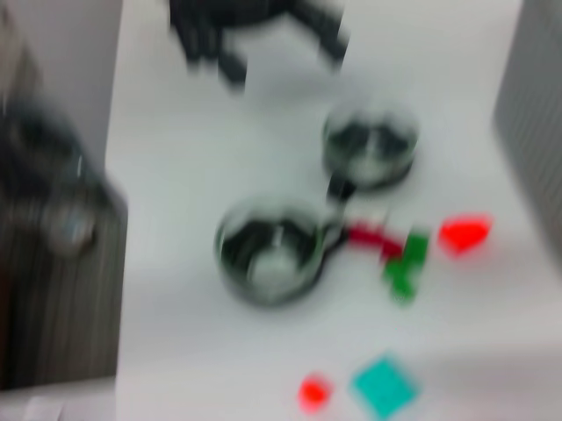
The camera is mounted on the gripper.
Q: What is the distance between the camera and the spot at (75, 44)? A rough figure will do. Tell me briefly.
A: Relative to the camera, the spot at (75, 44) sits at a depth of 33 inches.
Q: What is the distance between the camera and the spot at (16, 314)? A rough figure will do. Tell me briefly.
A: Relative to the camera, the spot at (16, 314) sits at a depth of 52 inches.
Q: What is the distance between the camera and the spot at (288, 149)? A rough figure will do. Tell me briefly.
A: Relative to the camera, the spot at (288, 149) sits at a depth of 21 inches.
Q: What is the distance between the camera and the spot at (234, 139)? A rough figure will do. Tell me briefly.
A: Relative to the camera, the spot at (234, 139) sits at a depth of 21 inches.
